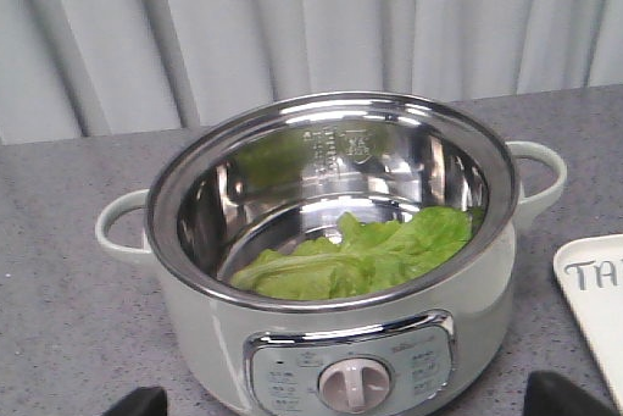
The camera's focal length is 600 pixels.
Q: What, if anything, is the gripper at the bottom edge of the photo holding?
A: The gripper isn't holding anything.
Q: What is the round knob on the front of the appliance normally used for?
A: It is turned to control the appliance's settings, such as its heat.
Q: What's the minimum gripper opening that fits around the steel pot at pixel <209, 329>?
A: 252 millimeters
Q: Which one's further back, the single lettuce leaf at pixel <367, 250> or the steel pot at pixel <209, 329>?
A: the single lettuce leaf
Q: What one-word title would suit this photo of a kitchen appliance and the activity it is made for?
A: Cooking
